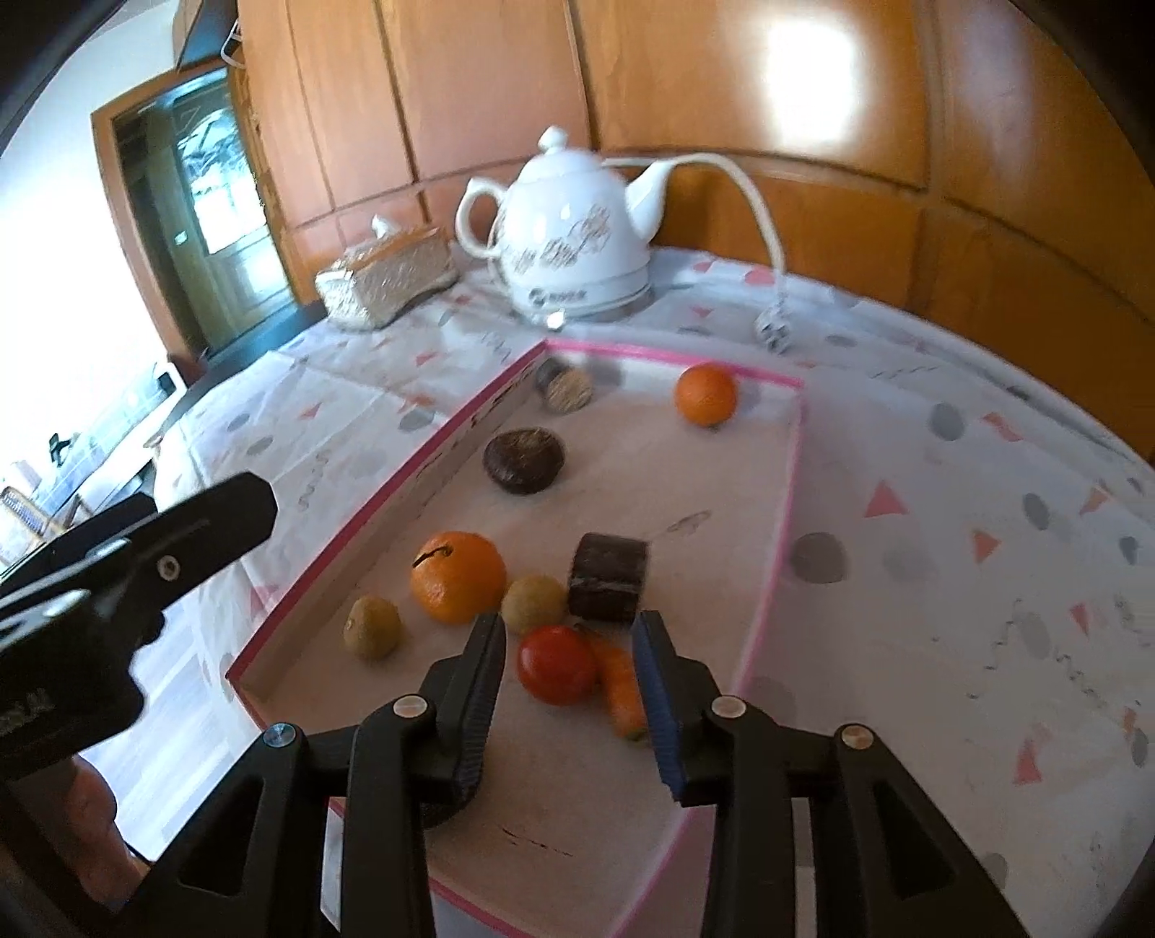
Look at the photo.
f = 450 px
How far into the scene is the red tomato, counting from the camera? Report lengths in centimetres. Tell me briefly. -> I'd say 14.4 centimetres.
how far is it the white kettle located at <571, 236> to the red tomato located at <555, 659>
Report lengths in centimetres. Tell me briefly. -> ~34.6 centimetres
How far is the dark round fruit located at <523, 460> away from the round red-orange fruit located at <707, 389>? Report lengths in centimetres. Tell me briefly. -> That's roughly 11.3 centimetres.
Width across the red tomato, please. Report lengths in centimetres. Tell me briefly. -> That'd be about 2.7 centimetres.
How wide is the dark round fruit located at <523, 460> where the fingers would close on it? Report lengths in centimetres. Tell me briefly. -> 4.4 centimetres or so.
